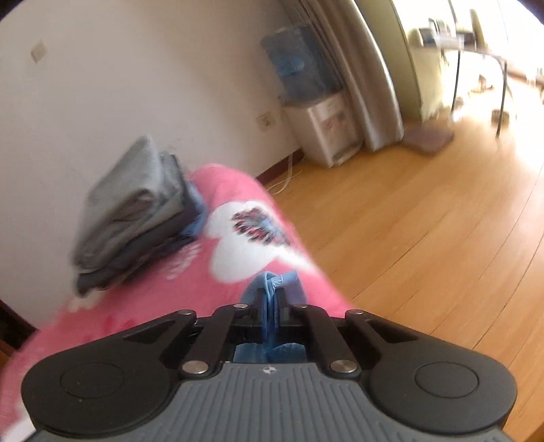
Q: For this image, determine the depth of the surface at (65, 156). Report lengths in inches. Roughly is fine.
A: 37 in or so.
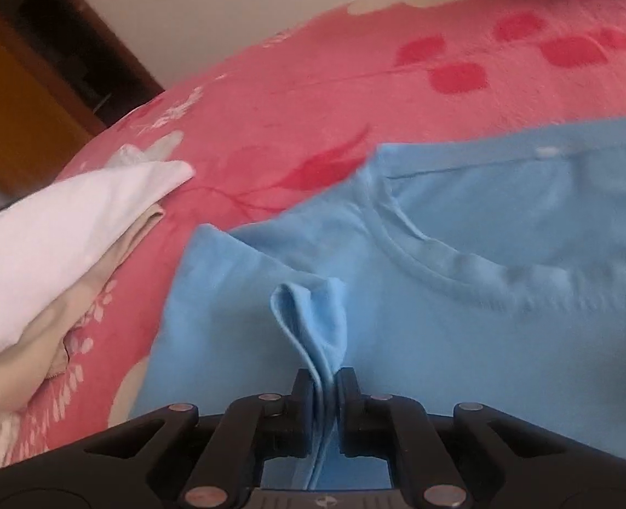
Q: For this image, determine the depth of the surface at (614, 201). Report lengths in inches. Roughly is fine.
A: 6 in or so.
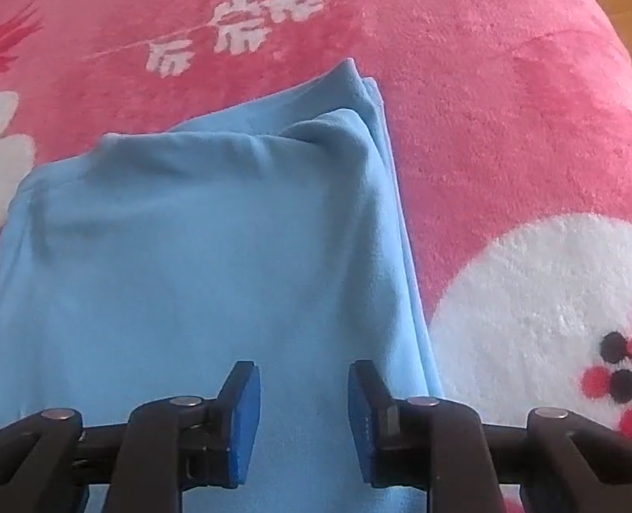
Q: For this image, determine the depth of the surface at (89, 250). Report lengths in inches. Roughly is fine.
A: 11 in or so.
